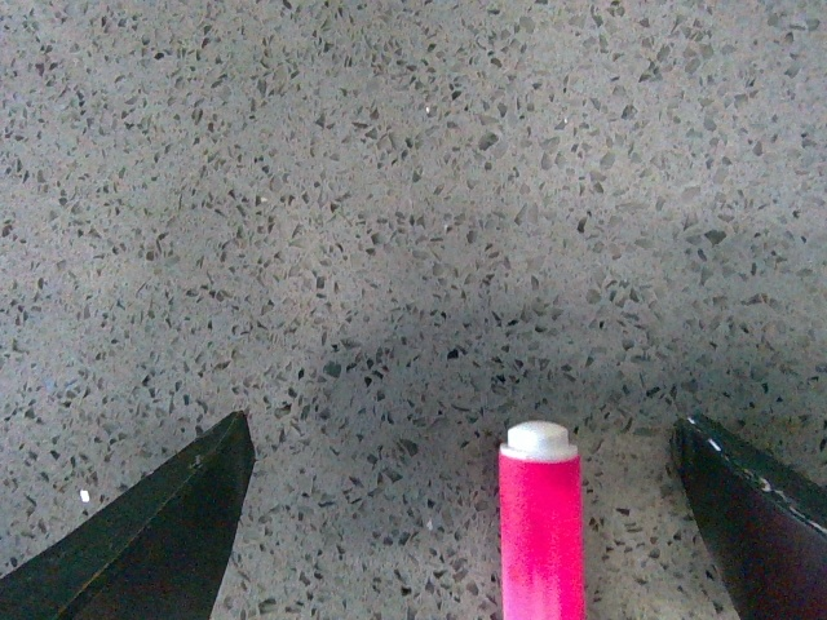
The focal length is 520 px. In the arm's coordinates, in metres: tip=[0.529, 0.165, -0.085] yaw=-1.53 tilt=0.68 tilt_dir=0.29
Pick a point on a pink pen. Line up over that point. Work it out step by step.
Pink pen: pixel (542, 530)
Going straight down, the gripper lands at: (456, 430)
Offset right in the image ~ 0.016 m
Offset up in the image ~ -0.016 m
Image right, in the arm's axes = (cos(yaw), sin(yaw)) = (cos(-1.53), sin(-1.53)) = (0.041, -0.999)
Image up, in the arm's axes = (-sin(yaw), cos(yaw)) = (0.999, 0.041)
Move = offset right * image right + offset up * image up = 0.016 * (0.041, -0.999) + (-0.016) * (0.999, 0.041) = (-0.015, -0.017) m
Target = tip + move = (0.529, 0.165) + (-0.015, -0.017) = (0.514, 0.148) m
Distance to move = sqrt((-0.015)**2 + (-0.017)**2) = 0.023 m
Lined up to begin with (within 0.02 m)? 0.023 >= 0.02, so no
